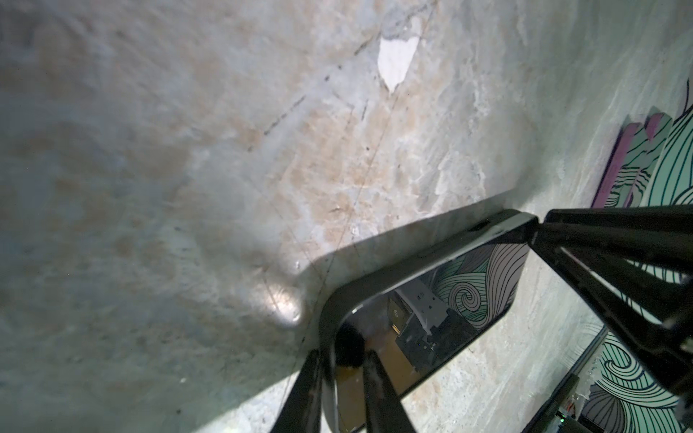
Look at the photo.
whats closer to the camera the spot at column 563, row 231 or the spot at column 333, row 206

It's the spot at column 333, row 206.

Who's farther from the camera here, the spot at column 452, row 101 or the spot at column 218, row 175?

It's the spot at column 452, row 101.

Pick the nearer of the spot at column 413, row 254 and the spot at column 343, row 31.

The spot at column 343, row 31 sits closer.

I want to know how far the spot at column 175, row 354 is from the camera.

It's about 7.1 cm away.

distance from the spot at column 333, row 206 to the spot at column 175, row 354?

approx 6.4 cm

